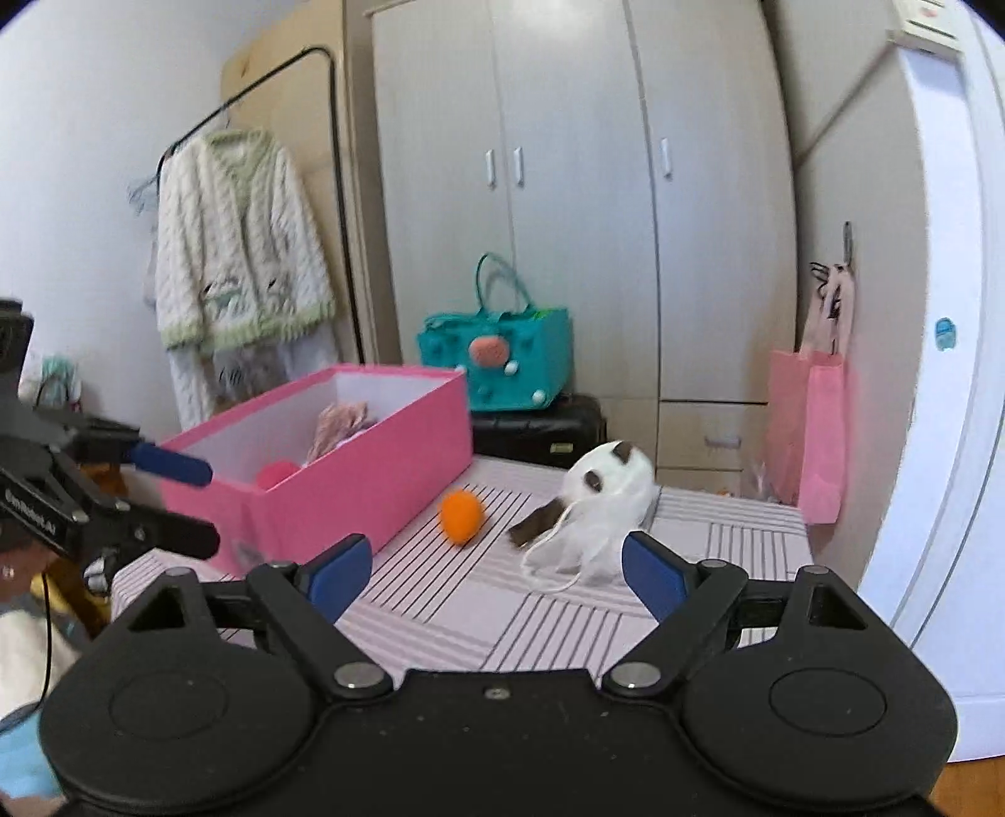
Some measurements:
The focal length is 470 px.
**Question:** Does the orange sponge at (462, 516) come in narrower than 0.06 m? (Y/N)
**Answer:** Y

**Question:** To place the pink paper bag at (811, 428) at the horizontal centre of the image, should we move it left or right?
**Answer:** left

**Question:** Is the cardigan at (239, 277) on the right-hand or left-hand side of the pink paper bag at (811, 428) in this picture?
**Answer:** left

**Question:** To bring the cardigan at (239, 277) to the orange sponge at (462, 516), is the motion to the right or to the left in the image?
**Answer:** right

**Question:** On screen, must the cardigan at (239, 277) move down or up to reach the orange sponge at (462, 516)?
**Answer:** down

